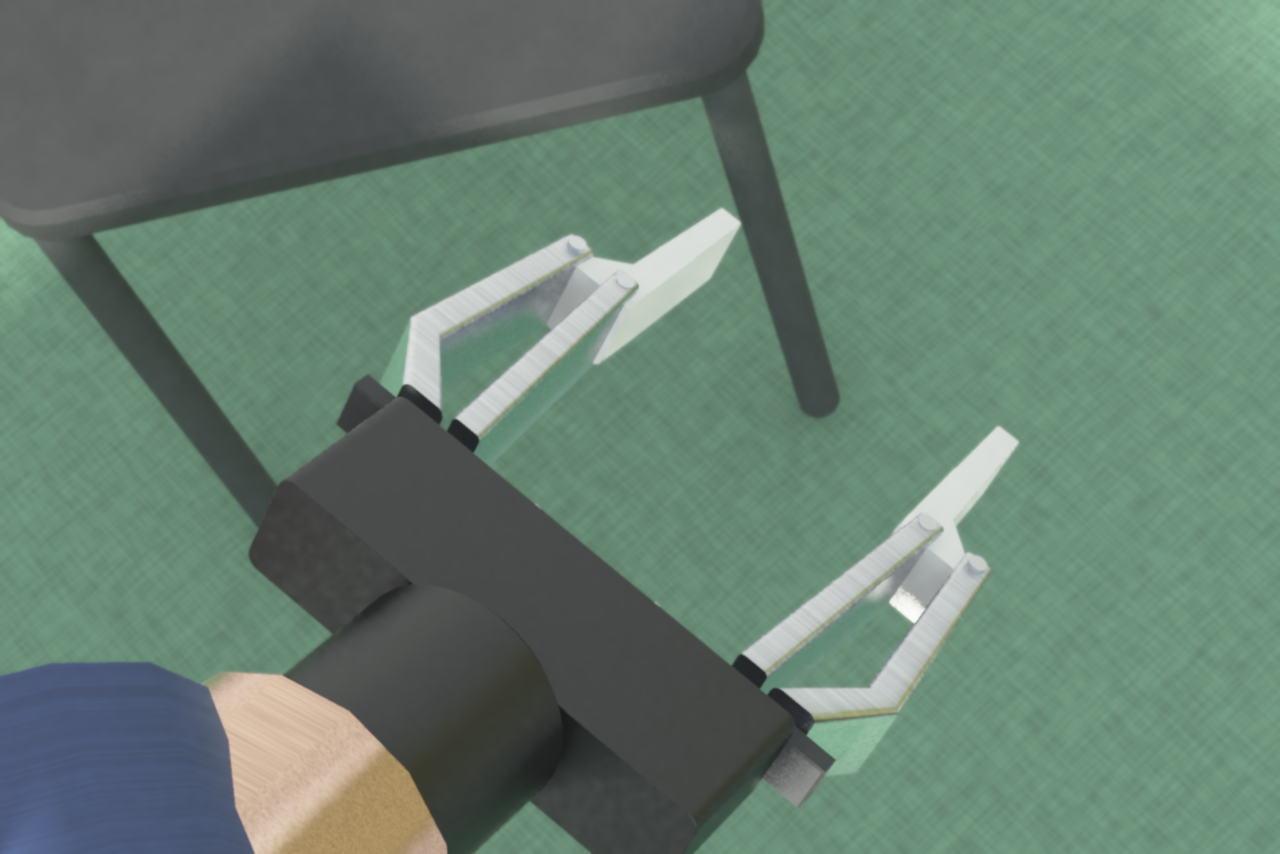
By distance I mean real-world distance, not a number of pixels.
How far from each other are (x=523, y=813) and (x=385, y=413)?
129.3 cm

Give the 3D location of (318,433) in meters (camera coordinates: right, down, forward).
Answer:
(-0.222, 0.004, 2.059)

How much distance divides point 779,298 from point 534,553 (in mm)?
1208

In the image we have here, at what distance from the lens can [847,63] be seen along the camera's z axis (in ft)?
6.903

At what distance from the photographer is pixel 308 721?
0.557 meters

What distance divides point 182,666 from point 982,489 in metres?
1.342

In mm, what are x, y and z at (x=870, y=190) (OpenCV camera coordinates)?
(159, -163, 2059)

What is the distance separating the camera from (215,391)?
2088mm

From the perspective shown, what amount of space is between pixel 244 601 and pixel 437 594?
4.689 feet

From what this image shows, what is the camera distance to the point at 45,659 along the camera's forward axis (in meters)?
2.025

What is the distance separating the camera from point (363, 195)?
2.132 meters

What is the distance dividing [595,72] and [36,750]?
1.111m

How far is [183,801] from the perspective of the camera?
1.710 ft

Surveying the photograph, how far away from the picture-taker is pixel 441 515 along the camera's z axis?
2.083ft

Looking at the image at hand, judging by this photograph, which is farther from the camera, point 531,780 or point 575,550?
point 575,550

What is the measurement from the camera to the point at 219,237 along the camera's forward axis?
213.9 centimetres

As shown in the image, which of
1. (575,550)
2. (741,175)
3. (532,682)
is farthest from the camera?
(741,175)

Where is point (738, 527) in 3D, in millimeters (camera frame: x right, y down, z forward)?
(65, 66, 1973)

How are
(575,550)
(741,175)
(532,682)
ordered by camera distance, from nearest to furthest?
(532,682) → (575,550) → (741,175)

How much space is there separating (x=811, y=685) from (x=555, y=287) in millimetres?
1229

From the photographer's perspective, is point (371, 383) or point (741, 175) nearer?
point (371, 383)

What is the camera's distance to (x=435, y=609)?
0.603 m

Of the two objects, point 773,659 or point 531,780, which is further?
point 773,659
